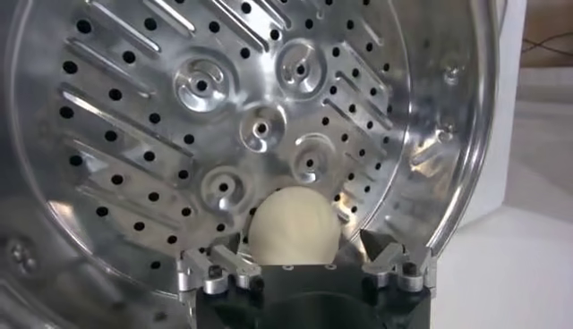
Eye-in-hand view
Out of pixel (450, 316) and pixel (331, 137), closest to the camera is pixel (331, 137).
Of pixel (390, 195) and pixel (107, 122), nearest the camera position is pixel (107, 122).
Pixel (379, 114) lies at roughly 0.26 metres from the camera.
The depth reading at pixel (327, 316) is 0.13 metres.
